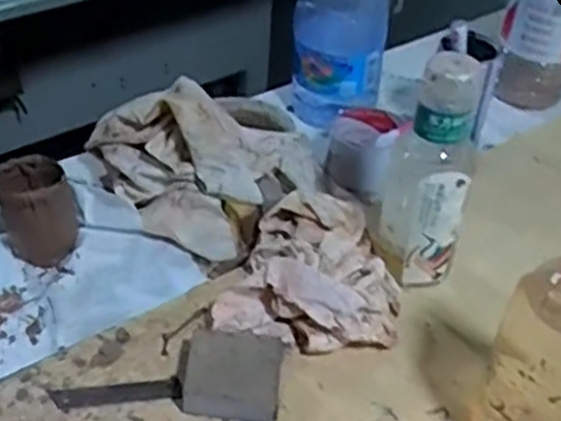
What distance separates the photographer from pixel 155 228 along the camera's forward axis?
71.1cm

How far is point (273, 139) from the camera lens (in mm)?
762

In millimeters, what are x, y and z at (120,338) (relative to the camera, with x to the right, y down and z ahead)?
(-128, 102, 611)

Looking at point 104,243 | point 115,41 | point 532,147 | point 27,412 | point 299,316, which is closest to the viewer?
point 27,412

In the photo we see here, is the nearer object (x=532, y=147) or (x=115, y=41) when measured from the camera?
(x=532, y=147)

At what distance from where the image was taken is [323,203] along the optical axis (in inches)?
28.03

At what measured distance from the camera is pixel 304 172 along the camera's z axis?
787 mm

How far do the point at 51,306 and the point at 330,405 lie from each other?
0.810 feet

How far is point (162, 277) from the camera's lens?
2.254 feet

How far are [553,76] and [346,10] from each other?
268 millimetres

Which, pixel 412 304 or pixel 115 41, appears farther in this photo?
pixel 115 41

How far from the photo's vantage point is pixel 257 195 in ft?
2.366

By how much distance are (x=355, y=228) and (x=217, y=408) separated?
0.704 feet

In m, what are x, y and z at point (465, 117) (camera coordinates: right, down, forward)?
(0.137, -0.069, 0.589)

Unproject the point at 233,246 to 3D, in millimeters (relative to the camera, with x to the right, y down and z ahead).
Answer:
(-44, 33, 716)

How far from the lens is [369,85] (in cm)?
86.8

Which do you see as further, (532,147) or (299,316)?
(532,147)

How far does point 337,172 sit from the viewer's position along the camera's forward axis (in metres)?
0.821

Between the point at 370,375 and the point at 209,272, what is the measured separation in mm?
174

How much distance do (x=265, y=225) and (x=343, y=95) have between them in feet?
0.720

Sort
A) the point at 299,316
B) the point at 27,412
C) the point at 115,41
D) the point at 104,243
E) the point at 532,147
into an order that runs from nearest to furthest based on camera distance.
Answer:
the point at 27,412 < the point at 299,316 < the point at 104,243 < the point at 532,147 < the point at 115,41

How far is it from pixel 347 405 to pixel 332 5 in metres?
0.444

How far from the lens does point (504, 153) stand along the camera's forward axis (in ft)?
2.802
